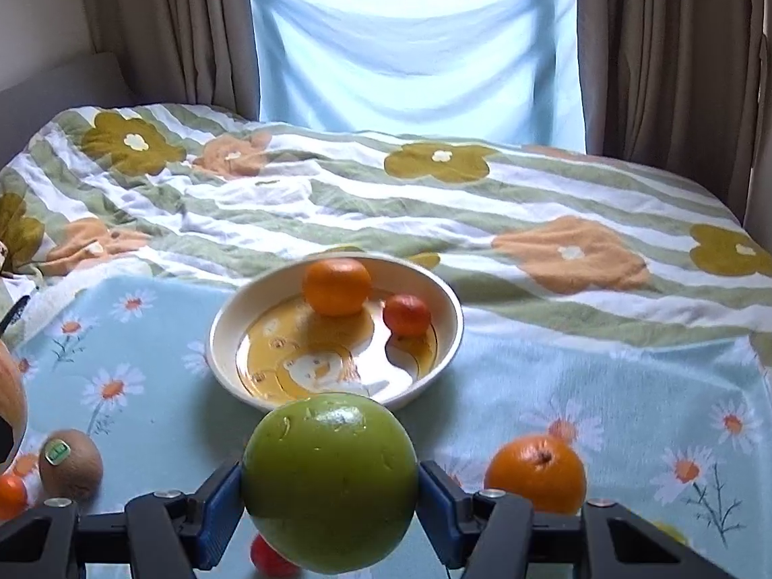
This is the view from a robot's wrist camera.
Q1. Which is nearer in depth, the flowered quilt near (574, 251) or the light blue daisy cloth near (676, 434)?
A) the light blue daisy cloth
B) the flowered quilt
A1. A) the light blue daisy cloth

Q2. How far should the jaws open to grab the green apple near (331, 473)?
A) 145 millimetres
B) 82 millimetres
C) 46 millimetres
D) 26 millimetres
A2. C) 46 millimetres

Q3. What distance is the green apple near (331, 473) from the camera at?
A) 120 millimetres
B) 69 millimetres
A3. A) 120 millimetres

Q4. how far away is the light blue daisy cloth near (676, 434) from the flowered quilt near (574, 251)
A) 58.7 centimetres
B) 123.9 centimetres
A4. A) 58.7 centimetres

